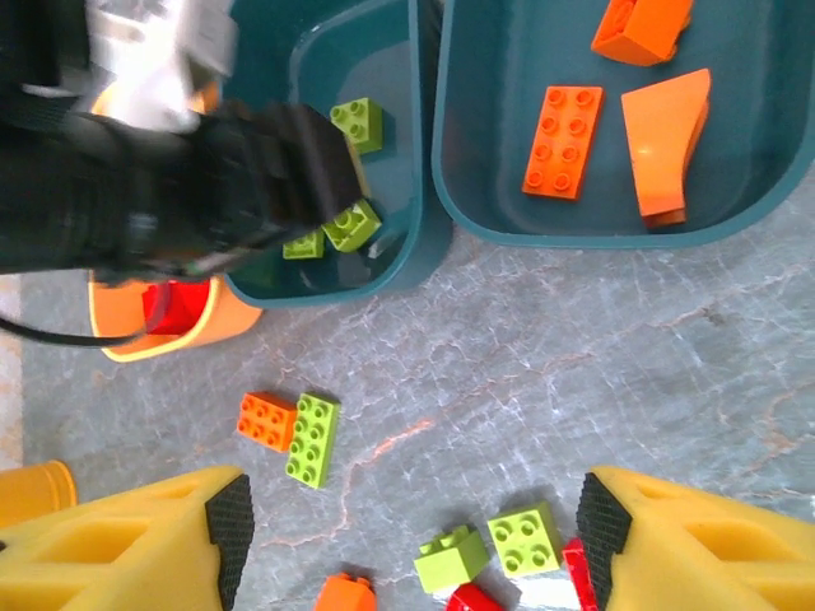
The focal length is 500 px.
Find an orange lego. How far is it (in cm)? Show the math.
Location: (569, 113)
Endpoints: (549, 195), (576, 86)
Span in the image = sqrt((576 - 549)^2 + (195 - 86)^2) = 112 px
Real span: about 6.3 cm
Distance = focal length * real span / span in the image = 500 * 6.3 / 112 = 28.1 cm
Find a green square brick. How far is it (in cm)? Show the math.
Location: (315, 425)
Endpoints: (304, 483), (320, 398)
Span in the image = sqrt((320 - 304)^2 + (483 - 398)^2) = 86 px
Real span: about 6.3 cm
Distance = focal length * real span / span in the image = 500 * 6.3 / 86 = 36.6 cm
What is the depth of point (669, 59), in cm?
26.1
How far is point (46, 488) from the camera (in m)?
0.518
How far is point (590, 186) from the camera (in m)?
0.282
